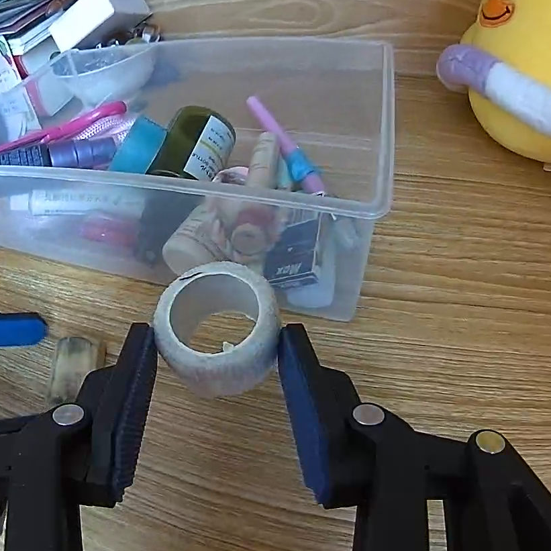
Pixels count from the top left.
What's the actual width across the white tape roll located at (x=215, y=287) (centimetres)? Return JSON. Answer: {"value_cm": 4}
